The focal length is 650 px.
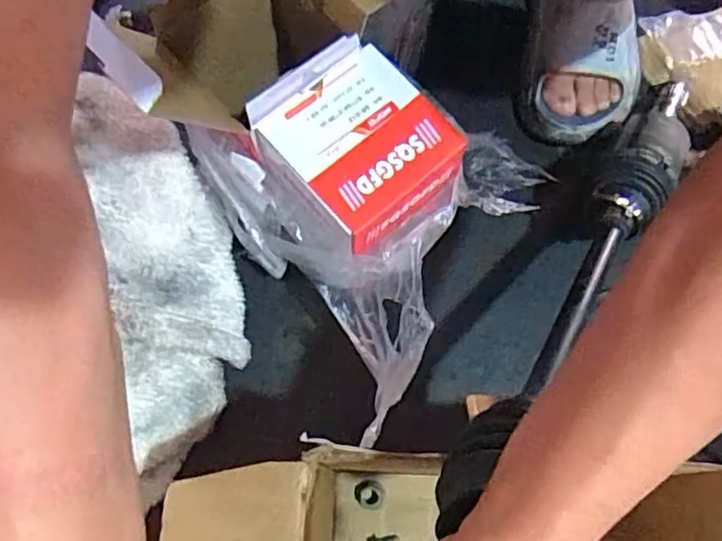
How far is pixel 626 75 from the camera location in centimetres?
69.5

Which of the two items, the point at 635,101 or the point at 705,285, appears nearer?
the point at 705,285

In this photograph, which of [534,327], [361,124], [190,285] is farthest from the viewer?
[534,327]

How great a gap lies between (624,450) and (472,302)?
0.380m

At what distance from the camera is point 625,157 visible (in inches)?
23.58

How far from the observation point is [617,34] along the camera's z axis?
26.67 inches

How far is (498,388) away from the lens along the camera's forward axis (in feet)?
2.044

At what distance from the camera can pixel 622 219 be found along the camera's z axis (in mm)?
566

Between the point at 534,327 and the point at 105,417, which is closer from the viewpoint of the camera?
the point at 105,417

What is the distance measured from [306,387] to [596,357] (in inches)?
15.12

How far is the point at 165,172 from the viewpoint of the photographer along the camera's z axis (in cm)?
56.0

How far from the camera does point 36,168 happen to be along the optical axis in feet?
0.824

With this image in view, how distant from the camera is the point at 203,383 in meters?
0.565

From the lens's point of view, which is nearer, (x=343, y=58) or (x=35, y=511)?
(x=35, y=511)

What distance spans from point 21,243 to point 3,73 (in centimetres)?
6.1

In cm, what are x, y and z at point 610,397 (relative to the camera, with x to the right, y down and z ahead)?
(10.7, 5.4, 27.5)

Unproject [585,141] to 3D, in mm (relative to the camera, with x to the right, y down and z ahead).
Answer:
(243, -139, 691)

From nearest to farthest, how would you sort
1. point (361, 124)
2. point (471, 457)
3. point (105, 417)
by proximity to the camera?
point (105, 417)
point (471, 457)
point (361, 124)

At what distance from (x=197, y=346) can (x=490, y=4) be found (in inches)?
21.36

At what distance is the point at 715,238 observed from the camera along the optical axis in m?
0.264

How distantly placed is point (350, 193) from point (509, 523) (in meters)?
0.254

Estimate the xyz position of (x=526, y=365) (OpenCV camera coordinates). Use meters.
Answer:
(0.163, 0.094, 0.632)

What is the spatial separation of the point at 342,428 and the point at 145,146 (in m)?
0.311
